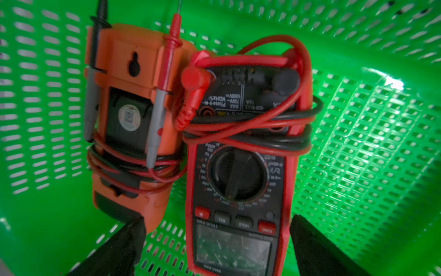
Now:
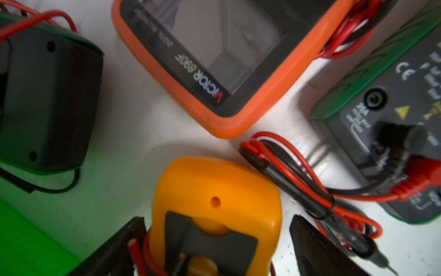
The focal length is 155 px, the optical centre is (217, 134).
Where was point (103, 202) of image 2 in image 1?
out of view
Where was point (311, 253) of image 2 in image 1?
on the gripper
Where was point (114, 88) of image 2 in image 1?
out of view
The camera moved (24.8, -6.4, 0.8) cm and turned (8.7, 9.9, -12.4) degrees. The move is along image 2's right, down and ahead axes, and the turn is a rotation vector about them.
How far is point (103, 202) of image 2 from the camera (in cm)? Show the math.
In image 1: out of view, so can't triangulate
Depth ≈ 12.4 cm
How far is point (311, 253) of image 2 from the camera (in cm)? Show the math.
In image 1: it moves with the camera, so can't triangulate
Depth ≈ 7.7 cm
